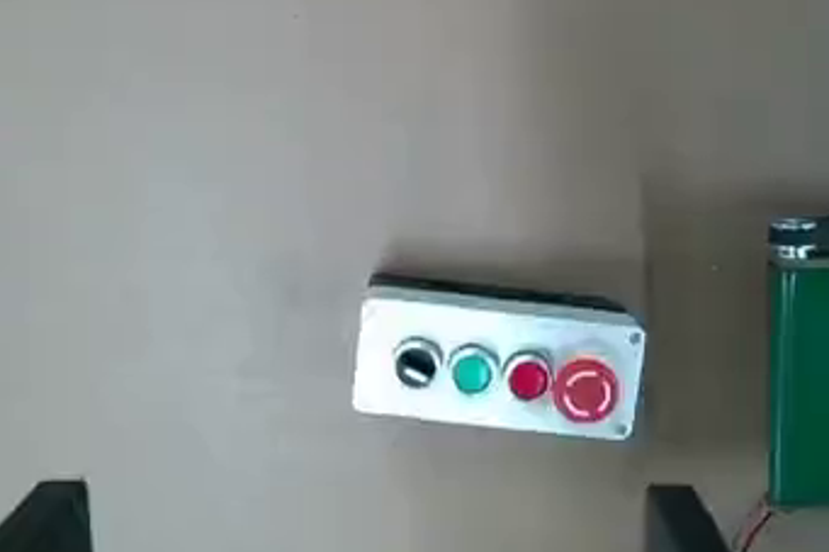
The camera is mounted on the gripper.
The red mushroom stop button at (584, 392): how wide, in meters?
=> ~0.038 m
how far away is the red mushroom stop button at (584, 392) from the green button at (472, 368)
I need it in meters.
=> ~0.066 m
